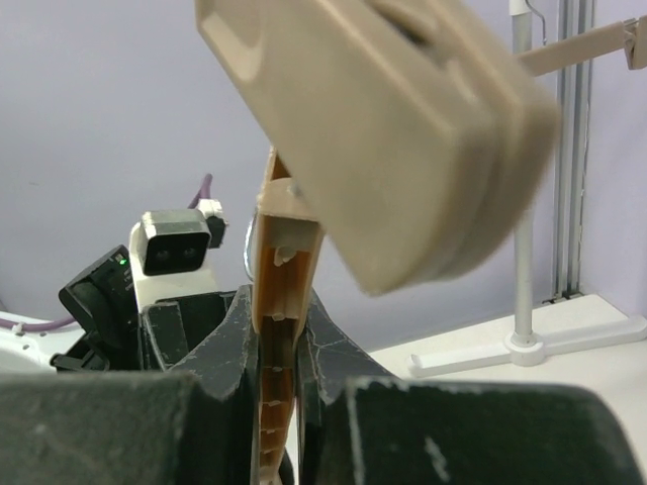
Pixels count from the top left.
1. Which would the camera see as farther away: the point at column 356, row 166 or the point at column 444, row 329?
The point at column 444, row 329.
2. The point at column 629, row 156: how much farther than the point at column 111, row 295?
34.8 centimetres.
3. Range to the point at column 558, row 174?
78.0 centimetres.
4. Camera distance of the point at column 527, row 344?
70.6 centimetres.
5. More than 130 centimetres between the camera and the point at column 429, row 376? Reply YES or NO.
NO.
6. How far is the point at column 444, row 329 located from the point at column 629, row 156?
42.3 centimetres.
